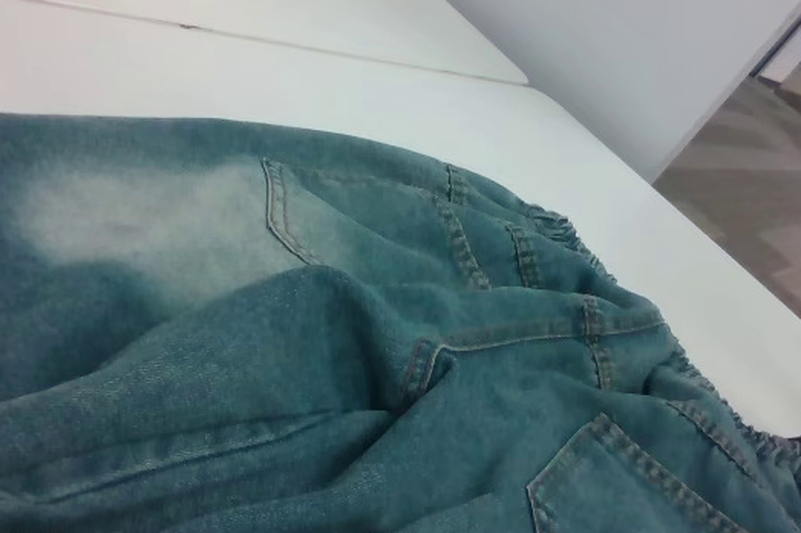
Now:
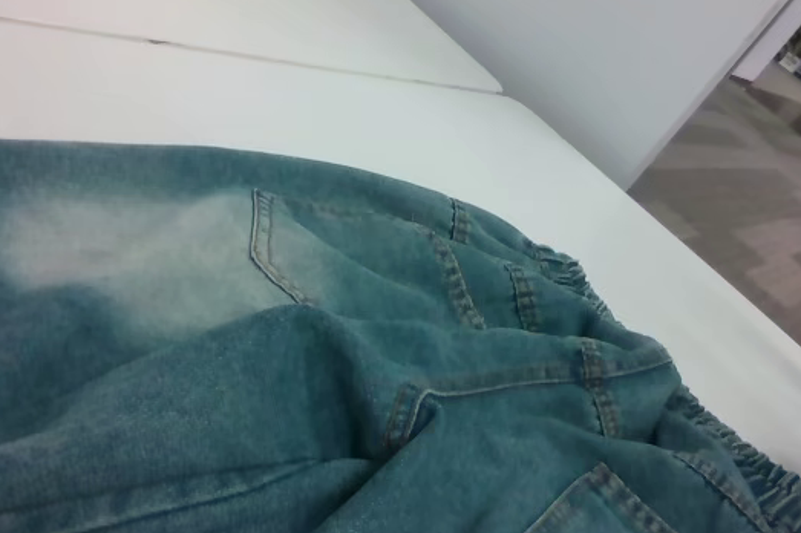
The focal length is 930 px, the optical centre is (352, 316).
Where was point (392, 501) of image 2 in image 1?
[412, 448]
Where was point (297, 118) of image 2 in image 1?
[297, 91]
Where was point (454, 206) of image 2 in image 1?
[448, 169]
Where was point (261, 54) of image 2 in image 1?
[258, 28]
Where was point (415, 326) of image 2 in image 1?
[424, 287]
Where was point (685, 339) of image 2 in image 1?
[677, 298]
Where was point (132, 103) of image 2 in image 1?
[140, 78]
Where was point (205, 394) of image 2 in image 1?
[236, 349]
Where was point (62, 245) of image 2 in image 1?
[86, 214]
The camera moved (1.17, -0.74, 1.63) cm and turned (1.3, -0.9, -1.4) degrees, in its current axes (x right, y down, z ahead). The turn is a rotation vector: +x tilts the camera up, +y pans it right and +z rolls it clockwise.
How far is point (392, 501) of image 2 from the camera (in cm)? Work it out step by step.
Match in image 1: (412, 448)
Lens distortion: small
With the camera's turn undone = (412, 448) rotated by (-1.3, 0.9, 1.4) degrees = (423, 471)
Disparity in x = 423 - 392 = 31 px
Pixels from centre = 423 - 352 = 71 px
Depth = (focal length * move right - pixels from centre * move ahead) / disparity = (930 * 1.17 - 71 * 1.63) / 31 = (1088.1 - 115.73) / 31 = 972.37 / 31 = 31.4 cm
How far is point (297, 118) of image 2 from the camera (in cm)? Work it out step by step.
Match in image 1: (297, 91)
Lens distortion: small
With the camera's turn undone = (297, 91) rotated by (-1.3, 0.9, 1.4) degrees = (317, 112)
Disparity in x = 317 - 297 = 20 px
Pixels from centre = 317 - 352 = -35 px
Depth = (focal length * move right - pixels from centre * move ahead) / disparity = (930 * 1.17 - (-35) * 1.63) / 20 = (1088.1 - (-57.05)) / 20 = 1145.15 / 20 = 57.3 cm
